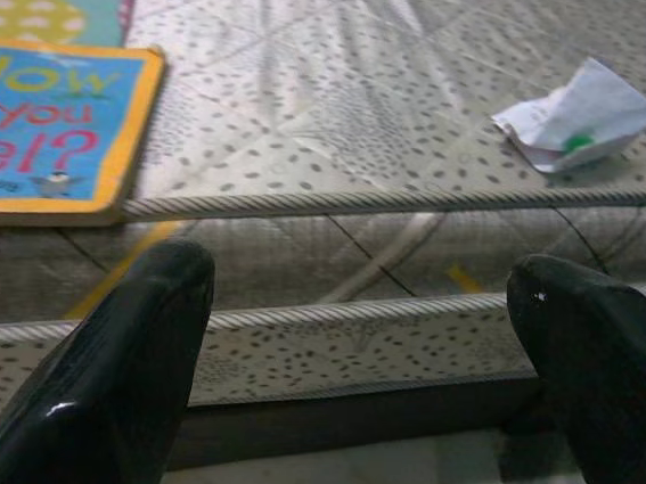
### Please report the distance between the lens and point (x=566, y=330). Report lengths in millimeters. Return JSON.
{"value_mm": 78}

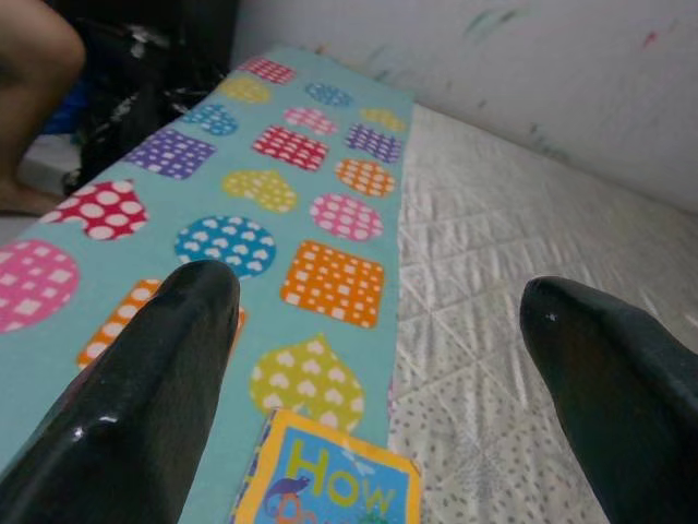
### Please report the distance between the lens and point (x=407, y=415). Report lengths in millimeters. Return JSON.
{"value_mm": 509}

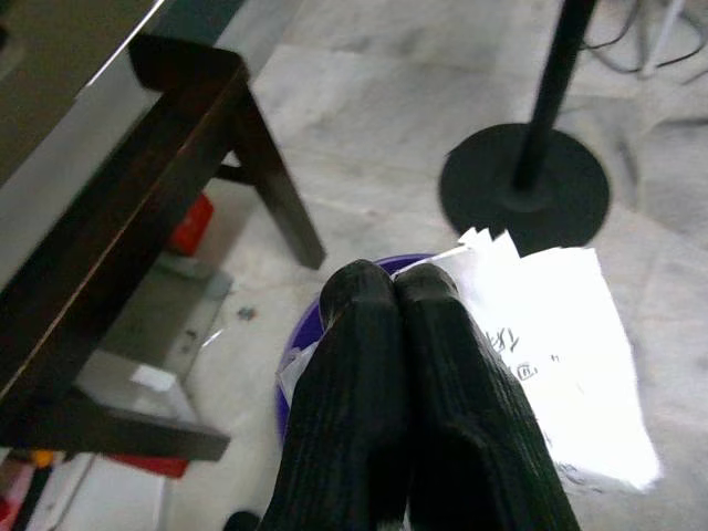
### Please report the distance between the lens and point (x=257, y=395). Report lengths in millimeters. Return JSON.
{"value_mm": 724}

